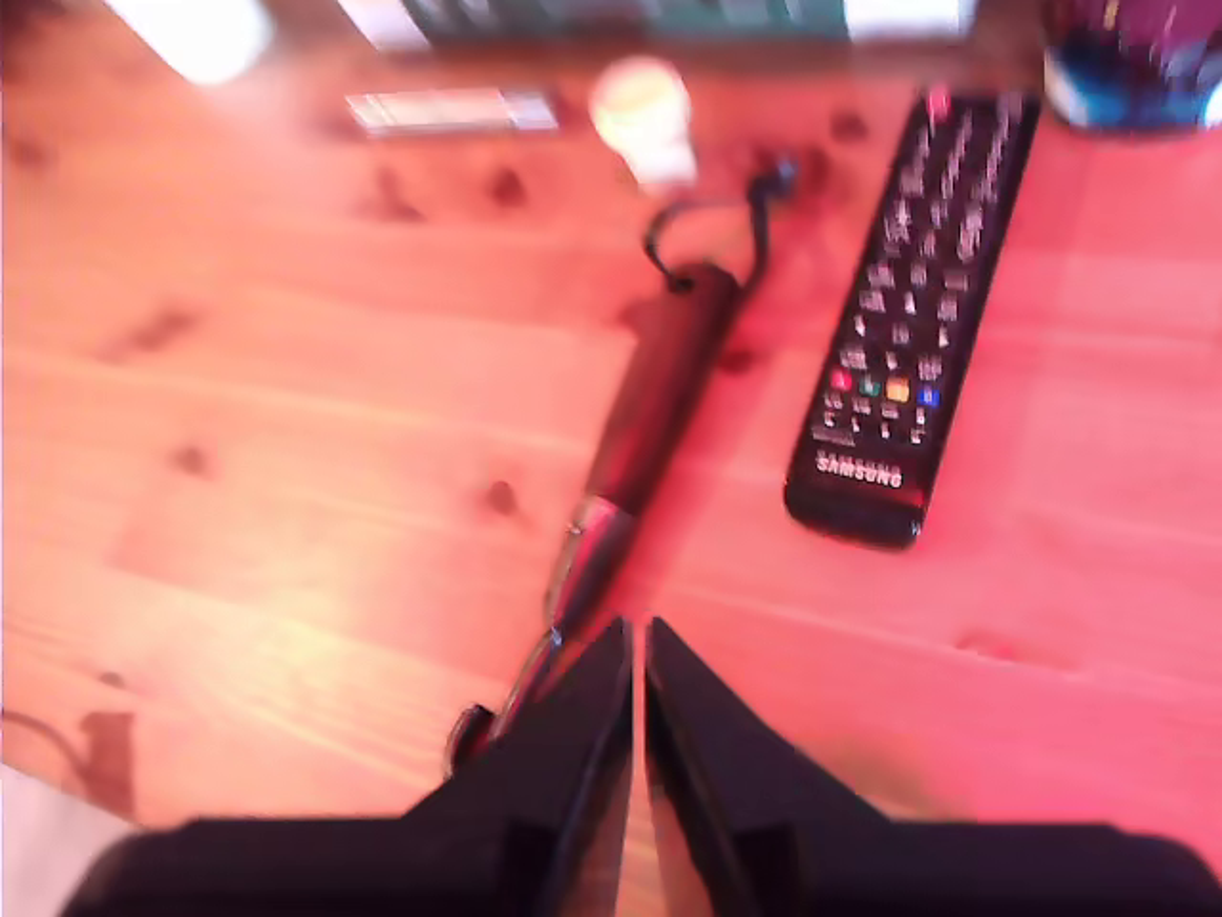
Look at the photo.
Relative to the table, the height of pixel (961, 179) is 2.4 cm.
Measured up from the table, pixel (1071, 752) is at 0.0 cm.
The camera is 28.5 cm above the table.
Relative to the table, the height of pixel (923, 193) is 2.4 cm.
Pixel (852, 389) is 2.4 cm above the table.
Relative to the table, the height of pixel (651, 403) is 2.6 cm.
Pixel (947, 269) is 2.4 cm above the table.
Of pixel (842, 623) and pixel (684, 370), pixel (842, 623) is lower.
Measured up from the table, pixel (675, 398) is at 2.2 cm.
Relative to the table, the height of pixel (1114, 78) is 3.1 cm.
